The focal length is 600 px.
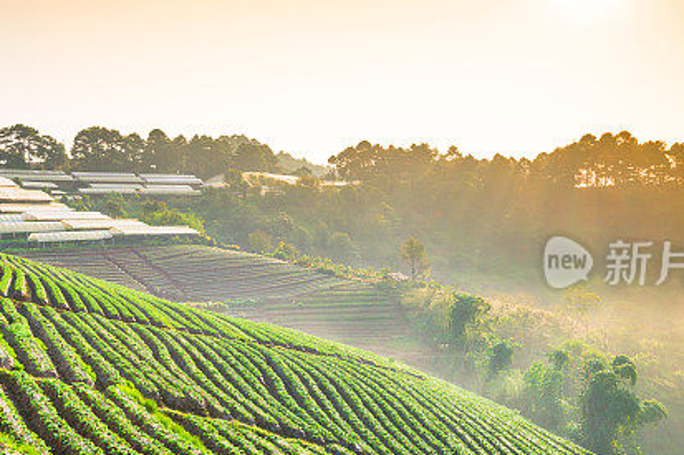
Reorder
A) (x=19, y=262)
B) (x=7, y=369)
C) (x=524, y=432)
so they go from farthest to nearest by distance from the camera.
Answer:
(x=19, y=262)
(x=524, y=432)
(x=7, y=369)

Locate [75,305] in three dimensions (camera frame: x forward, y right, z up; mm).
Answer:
(52638, -24820, -7308)

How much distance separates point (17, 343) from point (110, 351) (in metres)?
7.04

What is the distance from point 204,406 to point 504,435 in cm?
3031

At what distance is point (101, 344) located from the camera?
135ft

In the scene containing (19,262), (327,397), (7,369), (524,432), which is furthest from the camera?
(19,262)

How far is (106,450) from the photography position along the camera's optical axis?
2181 cm

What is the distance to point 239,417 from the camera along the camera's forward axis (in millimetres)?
38173

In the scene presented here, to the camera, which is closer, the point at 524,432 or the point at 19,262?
the point at 524,432

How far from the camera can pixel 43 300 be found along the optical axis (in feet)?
165

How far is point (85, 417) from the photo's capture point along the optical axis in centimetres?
2455

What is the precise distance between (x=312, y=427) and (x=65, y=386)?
18.5m

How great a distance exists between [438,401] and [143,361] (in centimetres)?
2970

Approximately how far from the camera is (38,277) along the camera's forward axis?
61368 mm

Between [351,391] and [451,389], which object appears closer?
[351,391]

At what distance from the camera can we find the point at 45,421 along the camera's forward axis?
22.4m

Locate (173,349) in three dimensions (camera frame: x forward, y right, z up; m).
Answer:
(47.83, -14.06, -10.22)

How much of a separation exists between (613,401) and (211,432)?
2302 inches

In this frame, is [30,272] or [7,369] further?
[30,272]

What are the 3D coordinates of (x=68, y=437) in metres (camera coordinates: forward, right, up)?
(20.94, -10.25, -7.93)

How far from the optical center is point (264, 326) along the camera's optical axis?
2746 inches

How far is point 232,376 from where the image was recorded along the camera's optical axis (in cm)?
4684

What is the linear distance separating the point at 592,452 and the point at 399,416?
1151 inches
